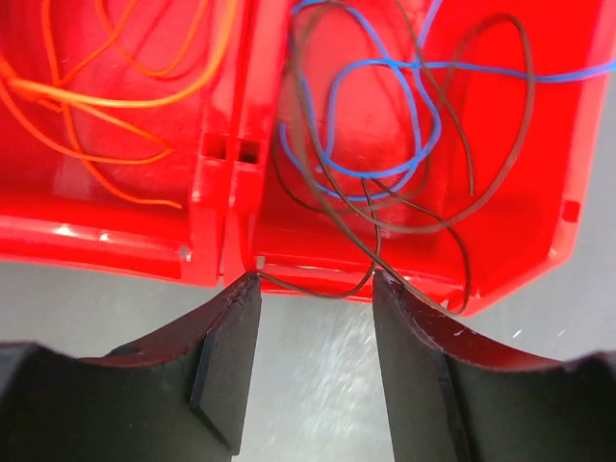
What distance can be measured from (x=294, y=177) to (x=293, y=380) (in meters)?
0.110

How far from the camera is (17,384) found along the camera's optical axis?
35 mm

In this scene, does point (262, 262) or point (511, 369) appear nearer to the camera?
point (511, 369)

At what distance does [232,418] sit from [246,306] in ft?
0.107

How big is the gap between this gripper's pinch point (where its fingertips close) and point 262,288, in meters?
0.025

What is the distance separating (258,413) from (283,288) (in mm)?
89

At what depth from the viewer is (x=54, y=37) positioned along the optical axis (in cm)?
16.6

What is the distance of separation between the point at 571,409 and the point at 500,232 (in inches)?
5.23

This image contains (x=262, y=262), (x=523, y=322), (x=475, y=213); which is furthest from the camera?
(x=523, y=322)

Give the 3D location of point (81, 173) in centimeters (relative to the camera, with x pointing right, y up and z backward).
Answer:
(-10.9, 2.7, -17.5)

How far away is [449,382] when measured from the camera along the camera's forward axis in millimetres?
61

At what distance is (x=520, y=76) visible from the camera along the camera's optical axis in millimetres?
160

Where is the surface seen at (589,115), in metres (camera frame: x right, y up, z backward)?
(0.098, 0.041, -0.131)

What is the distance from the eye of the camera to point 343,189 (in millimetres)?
190

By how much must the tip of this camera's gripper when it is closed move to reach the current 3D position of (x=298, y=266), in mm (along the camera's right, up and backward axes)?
(-7, 5, -6)

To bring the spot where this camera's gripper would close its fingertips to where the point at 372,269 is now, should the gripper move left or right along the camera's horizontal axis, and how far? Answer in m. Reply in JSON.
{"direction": "right", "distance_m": 0.025}

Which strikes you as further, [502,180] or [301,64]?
[301,64]

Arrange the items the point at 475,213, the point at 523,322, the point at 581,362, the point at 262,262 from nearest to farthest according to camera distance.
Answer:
the point at 581,362
the point at 262,262
the point at 475,213
the point at 523,322

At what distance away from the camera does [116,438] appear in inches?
2.02

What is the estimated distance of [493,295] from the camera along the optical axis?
157 millimetres

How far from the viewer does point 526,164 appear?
0.486 feet

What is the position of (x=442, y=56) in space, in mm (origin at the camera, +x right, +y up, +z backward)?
(66, 89, -190)

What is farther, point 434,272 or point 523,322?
point 523,322

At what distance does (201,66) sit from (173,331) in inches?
5.38

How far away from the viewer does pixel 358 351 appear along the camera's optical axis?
0.685 ft

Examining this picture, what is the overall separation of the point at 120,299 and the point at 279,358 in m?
0.087

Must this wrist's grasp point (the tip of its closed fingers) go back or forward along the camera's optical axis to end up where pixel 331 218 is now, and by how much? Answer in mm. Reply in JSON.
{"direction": "forward", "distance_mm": 40}
